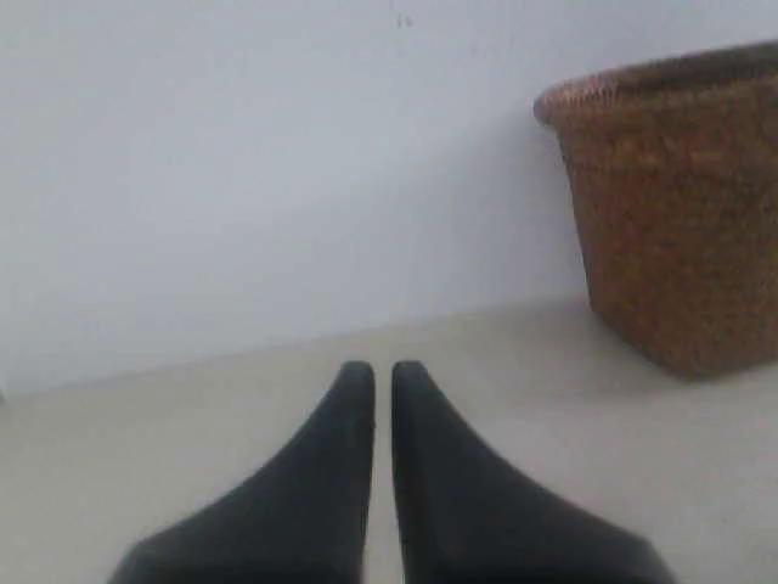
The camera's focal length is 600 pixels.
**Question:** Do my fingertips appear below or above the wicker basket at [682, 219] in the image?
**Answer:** below

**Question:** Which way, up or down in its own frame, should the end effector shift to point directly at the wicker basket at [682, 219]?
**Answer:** down

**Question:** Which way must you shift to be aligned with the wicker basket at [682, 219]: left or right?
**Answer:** right

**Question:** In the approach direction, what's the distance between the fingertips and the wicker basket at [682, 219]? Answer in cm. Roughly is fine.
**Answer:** 34

